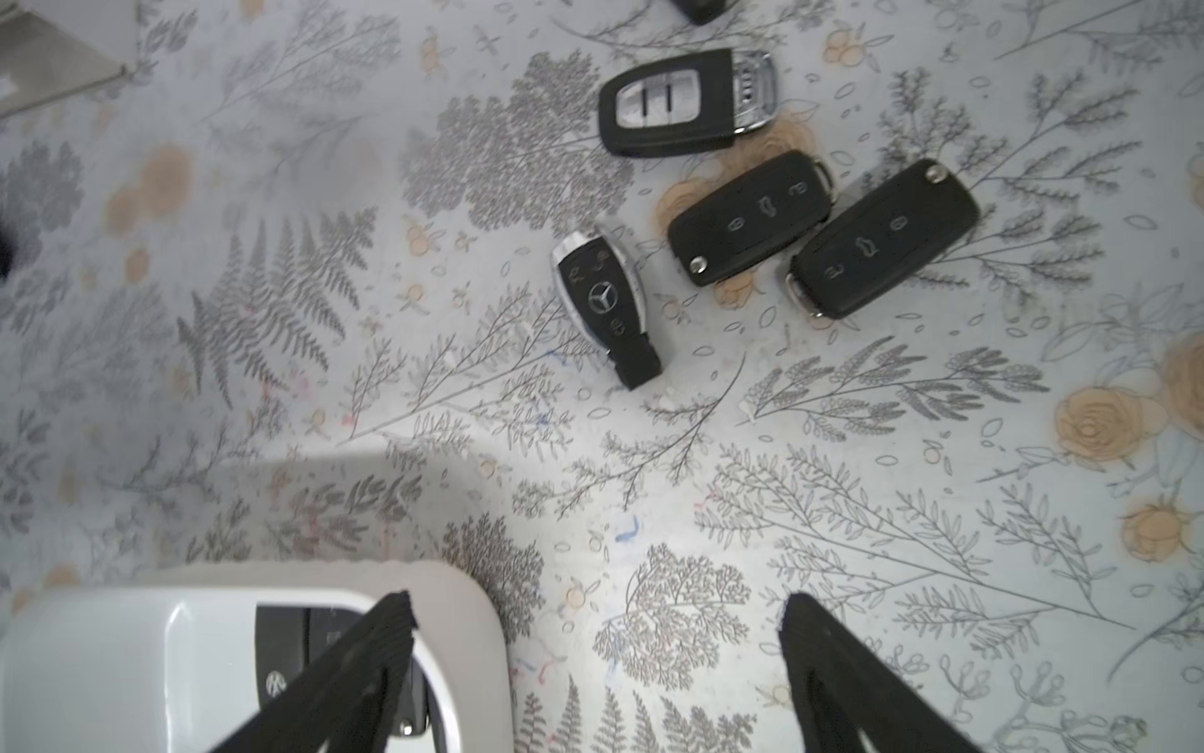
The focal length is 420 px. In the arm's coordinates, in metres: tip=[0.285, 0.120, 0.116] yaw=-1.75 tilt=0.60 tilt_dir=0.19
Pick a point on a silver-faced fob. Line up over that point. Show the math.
Silver-faced fob: at (683, 101)
Where the gripper would land: (651, 514)
Gap right in the image ≈ 0.018 m
Gap up in the image ≈ 0.172 m
Image right, in the arm's axes = (cos(yaw), sin(yaw)) = (cos(-1.75), sin(-1.75)) = (-0.178, -0.984)
Image up, in the arm's axes = (-sin(yaw), cos(yaw)) = (0.984, -0.178)
Move = gap right * image right + gap up * image up = 0.018 * (-0.178, -0.984) + 0.172 * (0.984, -0.178) = (0.166, -0.048) m
New position = tip + move = (0.285, 0.120) + (0.166, -0.048) = (0.451, 0.072) m
Distance to move = sqrt(0.166^2 + (-0.048)^2) = 0.173 m
Lined up before moving (within 0.02 m)? 0.173 >= 0.02, so no
